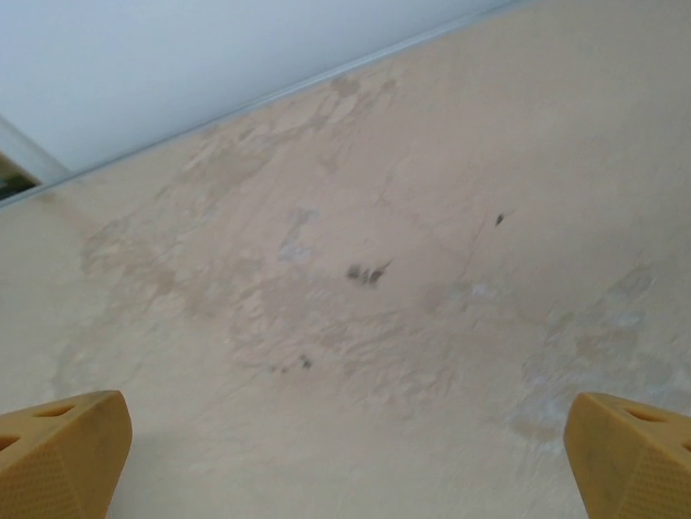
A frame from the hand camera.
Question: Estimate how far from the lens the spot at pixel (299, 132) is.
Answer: 44.8 centimeters

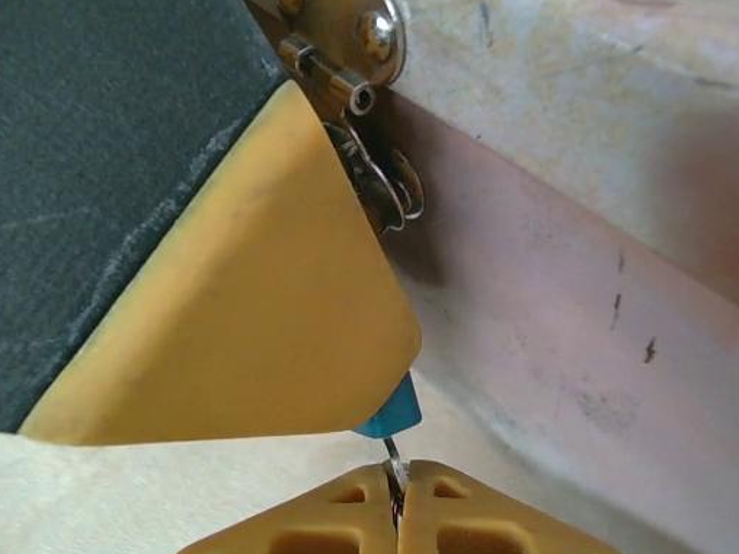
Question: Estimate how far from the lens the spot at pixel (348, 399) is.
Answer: 6.9 centimeters

